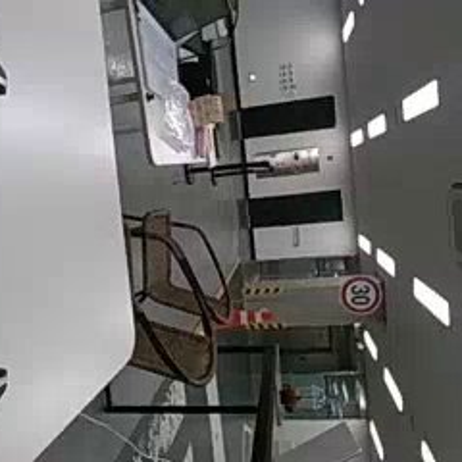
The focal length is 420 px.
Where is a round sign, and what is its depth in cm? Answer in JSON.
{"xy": [362, 293], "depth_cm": 464.2}
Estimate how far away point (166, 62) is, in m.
1.345
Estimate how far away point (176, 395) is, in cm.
354.4
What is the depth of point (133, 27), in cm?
110.9
